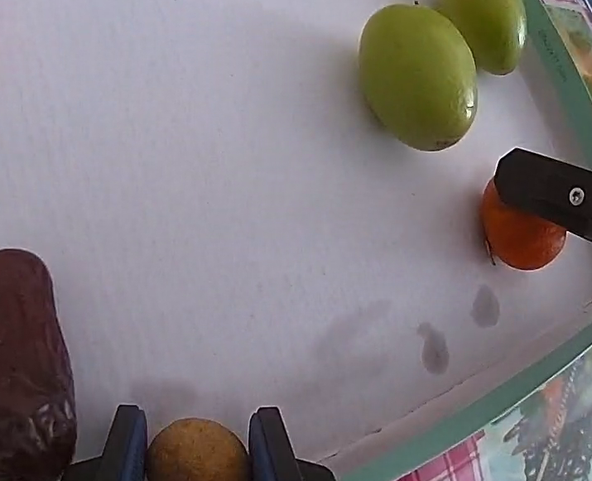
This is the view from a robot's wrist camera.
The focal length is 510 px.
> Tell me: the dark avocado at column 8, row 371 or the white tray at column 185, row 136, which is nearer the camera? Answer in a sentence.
Depth-wise, of the dark avocado at column 8, row 371 and the white tray at column 185, row 136, the nearer is the dark avocado.
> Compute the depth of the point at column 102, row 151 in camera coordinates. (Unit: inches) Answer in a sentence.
In this image, the depth of the point at column 102, row 151 is roughly 5.3 in.
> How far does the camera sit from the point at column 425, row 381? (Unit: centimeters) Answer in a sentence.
From the lens, the point at column 425, row 381 is about 16.1 cm away.
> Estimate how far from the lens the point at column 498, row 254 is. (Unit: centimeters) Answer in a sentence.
The camera sees the point at column 498, row 254 at a depth of 17.2 cm.
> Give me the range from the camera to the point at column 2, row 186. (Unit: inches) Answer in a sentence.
The point at column 2, row 186 lies at roughly 4.7 in from the camera.
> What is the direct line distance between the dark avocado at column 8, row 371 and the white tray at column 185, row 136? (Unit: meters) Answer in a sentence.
distance from the dark avocado at column 8, row 371 to the white tray at column 185, row 136 is roughly 0.085 m
